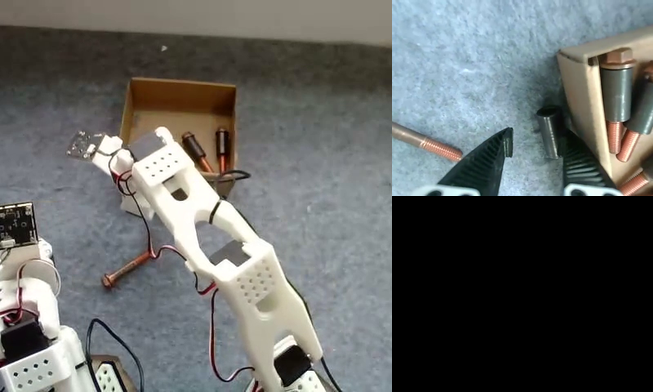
Measured from the camera, the dark sleeve at (550, 130) is 111 mm away.
Seen from the camera, the spot at (645, 74) lies at a depth of 105 mm.
The spot at (574, 45) appears at a camera distance of 105 mm.
The spot at (588, 186) lies at roughly 77 mm from the camera.
distance from the dark sleeve at (550, 130) to the spot at (574, 45) is roughly 51 mm
